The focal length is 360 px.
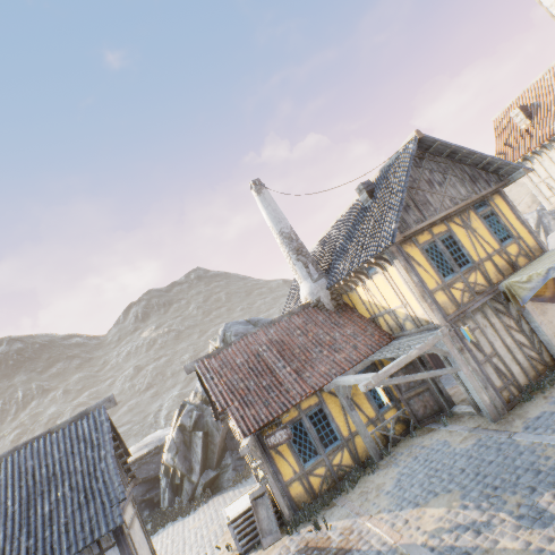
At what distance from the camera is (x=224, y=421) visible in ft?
53.0

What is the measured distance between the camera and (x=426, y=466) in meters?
10.9

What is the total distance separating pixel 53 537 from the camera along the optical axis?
379 inches

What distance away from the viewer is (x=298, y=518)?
38.4 feet

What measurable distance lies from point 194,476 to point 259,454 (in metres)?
9.52

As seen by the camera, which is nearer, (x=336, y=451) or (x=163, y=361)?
(x=336, y=451)

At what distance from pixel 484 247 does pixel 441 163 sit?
338 cm

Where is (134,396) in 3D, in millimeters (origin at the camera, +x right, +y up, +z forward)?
(-26311, -21529, 67128)

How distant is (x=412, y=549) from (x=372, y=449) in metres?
4.62

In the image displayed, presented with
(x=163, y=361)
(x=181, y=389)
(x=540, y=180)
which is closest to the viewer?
(x=540, y=180)

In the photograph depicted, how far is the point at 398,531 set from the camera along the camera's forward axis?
352 inches

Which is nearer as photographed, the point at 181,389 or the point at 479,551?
the point at 479,551

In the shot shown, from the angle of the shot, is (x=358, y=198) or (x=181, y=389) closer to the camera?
(x=358, y=198)

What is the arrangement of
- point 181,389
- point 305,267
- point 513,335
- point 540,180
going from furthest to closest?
1. point 181,389
2. point 540,180
3. point 305,267
4. point 513,335

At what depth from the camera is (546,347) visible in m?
12.4

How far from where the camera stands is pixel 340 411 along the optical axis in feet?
43.3

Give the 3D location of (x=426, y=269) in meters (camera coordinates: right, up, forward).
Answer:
(4.85, 0.33, 12.12)

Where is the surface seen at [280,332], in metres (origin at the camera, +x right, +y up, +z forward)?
(0.08, -2.19, 15.16)

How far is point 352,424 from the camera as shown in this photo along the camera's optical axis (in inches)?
519

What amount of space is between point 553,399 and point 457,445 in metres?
2.91

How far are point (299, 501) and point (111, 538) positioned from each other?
5494 mm

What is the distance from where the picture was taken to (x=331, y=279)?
1559 centimetres

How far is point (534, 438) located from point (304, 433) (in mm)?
6372
